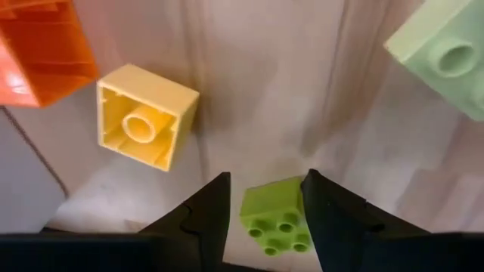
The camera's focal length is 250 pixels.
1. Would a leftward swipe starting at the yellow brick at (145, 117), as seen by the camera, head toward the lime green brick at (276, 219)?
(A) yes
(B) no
(B)
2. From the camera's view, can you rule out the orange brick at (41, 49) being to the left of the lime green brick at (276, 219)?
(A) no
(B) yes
(A)
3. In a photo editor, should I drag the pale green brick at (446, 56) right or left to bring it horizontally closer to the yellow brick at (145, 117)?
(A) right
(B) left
(B)
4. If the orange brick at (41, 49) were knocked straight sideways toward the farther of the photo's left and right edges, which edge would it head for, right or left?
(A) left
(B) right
(B)
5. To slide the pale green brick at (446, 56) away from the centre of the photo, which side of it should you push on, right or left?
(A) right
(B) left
(B)
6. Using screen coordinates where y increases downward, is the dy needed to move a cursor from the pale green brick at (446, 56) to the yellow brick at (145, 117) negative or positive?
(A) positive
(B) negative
(A)
